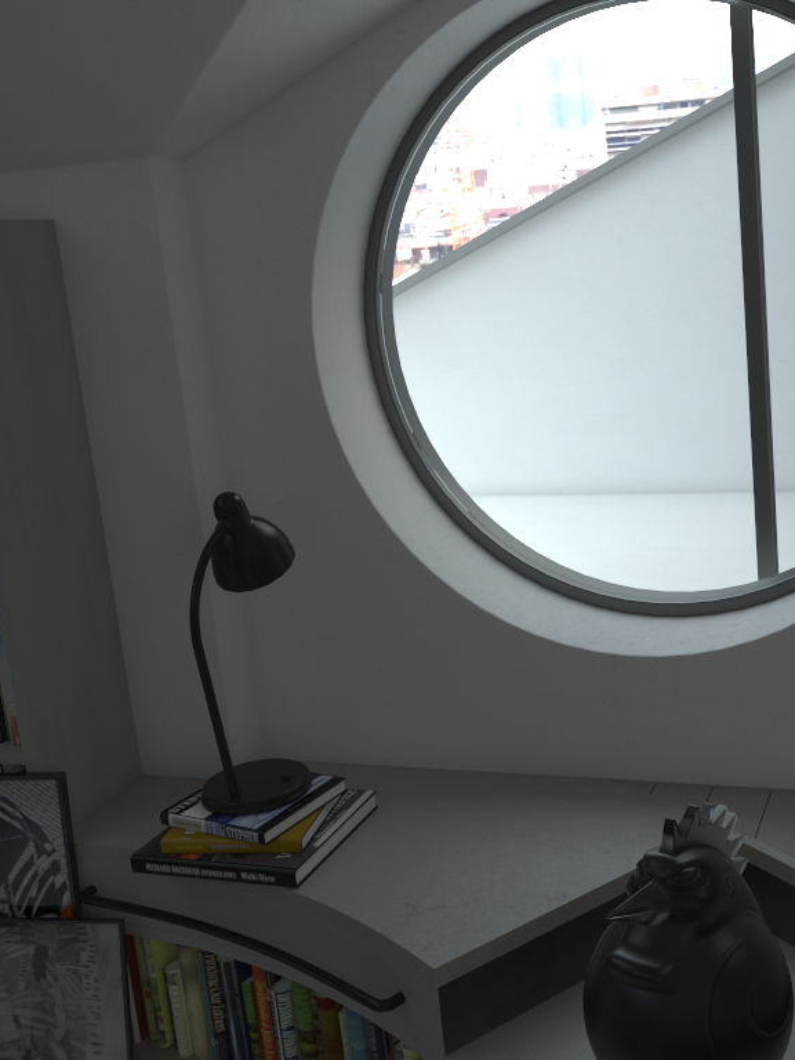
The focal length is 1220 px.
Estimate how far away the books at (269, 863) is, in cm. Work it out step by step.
Opposite edges: (130, 863), (376, 808)
Real span ≈ 54.6 cm
Span in pixels = √((376 − 130)² + (863 − 808)²) = 252 px
Distance = focal length × real span ÷ span in pixels = 1220 × 54.6 ÷ 252 = 264.3 cm
